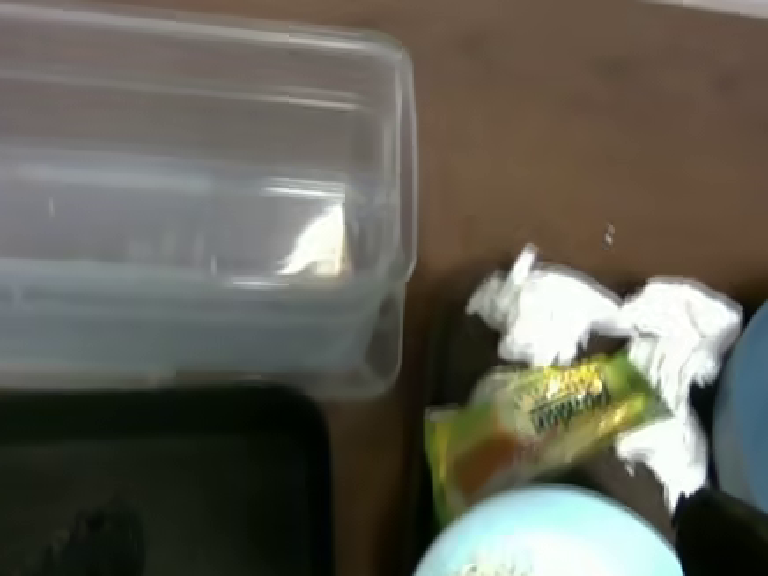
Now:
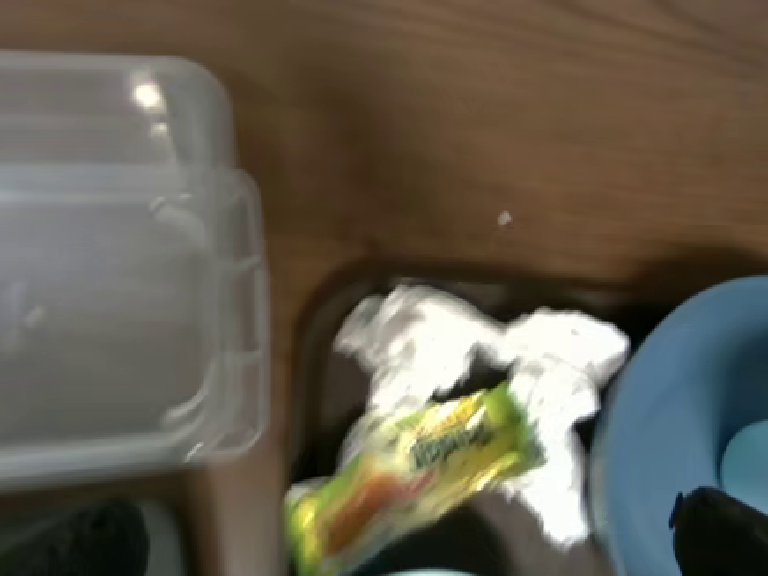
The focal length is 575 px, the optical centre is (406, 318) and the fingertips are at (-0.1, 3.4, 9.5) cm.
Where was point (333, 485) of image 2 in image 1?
[464, 423]
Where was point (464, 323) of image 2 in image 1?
[584, 293]
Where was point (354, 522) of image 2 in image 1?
[483, 465]
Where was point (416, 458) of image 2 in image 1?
[539, 419]
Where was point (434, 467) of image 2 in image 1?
[557, 426]
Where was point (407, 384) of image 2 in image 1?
[531, 345]
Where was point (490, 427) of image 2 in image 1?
[611, 391]
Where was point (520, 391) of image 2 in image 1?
[640, 356]
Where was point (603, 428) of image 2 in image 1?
[724, 402]
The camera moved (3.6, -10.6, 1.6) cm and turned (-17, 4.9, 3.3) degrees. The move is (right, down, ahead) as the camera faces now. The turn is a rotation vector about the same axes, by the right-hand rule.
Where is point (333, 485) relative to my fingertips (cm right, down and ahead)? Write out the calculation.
Same point in image 1: (464, 423)
Lens distortion: small
With the camera's turn undone = (464, 423) rotated by (17, -4.9, -3.3) degrees = (415, 249)
Parallax in y = 249 − 485 = -236 px
Pixels from centre = 249 − 318 = -69 px
Depth = (focal length × move down − pixels from centre × move ahead) ÷ parallax = (575 × (-10.6) − (-69) × 1.6) ÷ (-236) = (-6095 − (-110.4)) ÷ (-236) = -5984.6 ÷ (-236) = 25.4 cm
Right of the camera = (x − centre x) × depth ÷ focal length = (333 − 406) × 25.4 ÷ 575 = -3.2 cm
Down from the camera = (y − centre y) × depth ÷ focal length = (485 − 318) × 25.4 ÷ 575 = 7.4 cm
From the fingertips = (right, down, depth) − fingertips = (-3.2, 7.4, 25.4) − (-0.1, 3.4, 9.5) = (-3.1, 4.0, 15.9) cm
Between the fingers? no
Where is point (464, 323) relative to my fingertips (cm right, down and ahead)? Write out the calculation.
Same point in image 1: (584, 293)
Lens distortion: small
With the camera's turn undone = (584, 293) rotated by (17, -4.9, -3.3) degrees = (533, 108)
Parallax in y = 108 − 323 = -215 px
Pixels from centre = 108 − 318 = -210 px
Depth = (focal length × move down − pixels from centre × move ahead) ÷ parallax = (575 × (-10.6) − (-210) × 1.6) ÷ (-215) = (-6095 − (-336)) ÷ (-215) = -5759 ÷ (-215) = 26.8 cm
Right of the camera = (x − centre x) × depth ÷ focal length = (464 − 406) × 26.8 ÷ 575 = 2.7 cm
Down from the camera = (y − centre y) × depth ÷ focal length = (323 − 318) × 26.8 ÷ 575 = 0.2 cm
From the fingertips = (right, down, depth) − fingertips = (2.7, 0.2, 26.8) − (-0.1, 3.4, 9.5) = (2.8, -3.2, 17.3) cm
Between the fingers? no
